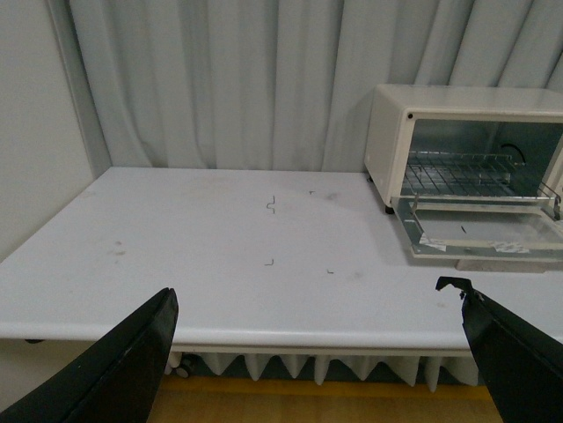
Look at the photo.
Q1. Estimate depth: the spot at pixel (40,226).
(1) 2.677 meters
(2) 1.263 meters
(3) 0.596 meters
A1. 3

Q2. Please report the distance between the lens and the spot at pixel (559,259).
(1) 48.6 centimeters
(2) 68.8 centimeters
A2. 1

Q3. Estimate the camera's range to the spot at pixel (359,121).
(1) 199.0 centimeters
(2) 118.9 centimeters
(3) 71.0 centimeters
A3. 3

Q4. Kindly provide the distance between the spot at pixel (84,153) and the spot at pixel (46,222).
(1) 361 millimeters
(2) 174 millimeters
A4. 2

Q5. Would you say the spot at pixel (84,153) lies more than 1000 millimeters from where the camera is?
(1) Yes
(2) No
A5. 2

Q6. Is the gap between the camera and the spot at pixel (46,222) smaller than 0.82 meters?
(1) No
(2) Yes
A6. 2

